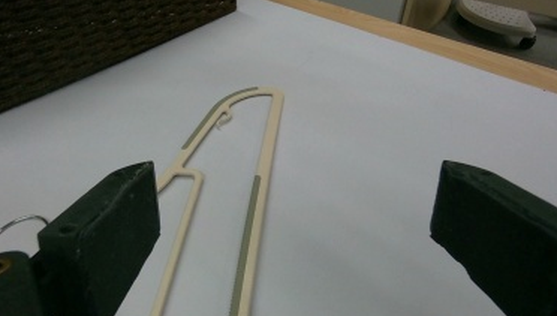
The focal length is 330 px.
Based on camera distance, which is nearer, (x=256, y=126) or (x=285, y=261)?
(x=285, y=261)

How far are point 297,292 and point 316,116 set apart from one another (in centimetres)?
18.4

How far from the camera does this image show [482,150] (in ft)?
0.991

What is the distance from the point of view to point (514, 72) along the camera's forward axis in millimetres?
421

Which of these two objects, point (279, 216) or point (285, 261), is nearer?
point (285, 261)

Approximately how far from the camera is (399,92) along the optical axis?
0.365 meters

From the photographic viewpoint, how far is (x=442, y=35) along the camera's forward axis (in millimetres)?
1685

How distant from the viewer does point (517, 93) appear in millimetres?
359

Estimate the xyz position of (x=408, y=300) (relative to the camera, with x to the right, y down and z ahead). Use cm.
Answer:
(8.3, 9.1, 21.1)

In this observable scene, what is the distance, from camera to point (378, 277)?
22.2 cm

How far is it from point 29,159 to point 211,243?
20.9 centimetres

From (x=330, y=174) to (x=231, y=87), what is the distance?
16.7cm

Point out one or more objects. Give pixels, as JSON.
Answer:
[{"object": "flat hanger", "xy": [249, 216]}]

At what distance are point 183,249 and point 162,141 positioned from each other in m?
0.124

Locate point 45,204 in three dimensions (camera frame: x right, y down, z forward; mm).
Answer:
(-196, 39, 265)

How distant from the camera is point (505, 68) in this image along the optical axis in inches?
16.89

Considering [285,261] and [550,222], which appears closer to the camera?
[550,222]

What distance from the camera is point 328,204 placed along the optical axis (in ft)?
0.862
